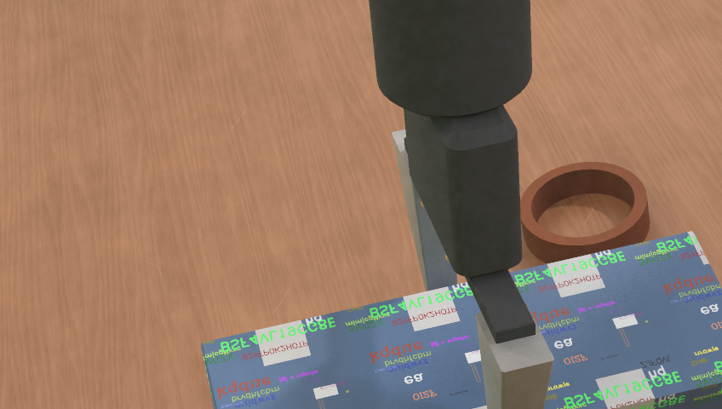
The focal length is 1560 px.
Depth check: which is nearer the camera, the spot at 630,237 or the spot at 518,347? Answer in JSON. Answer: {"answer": "spot at 518,347"}
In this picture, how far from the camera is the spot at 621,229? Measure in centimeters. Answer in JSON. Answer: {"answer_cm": 111.2}
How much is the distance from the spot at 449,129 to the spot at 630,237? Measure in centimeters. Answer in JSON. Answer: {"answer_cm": 62.6}
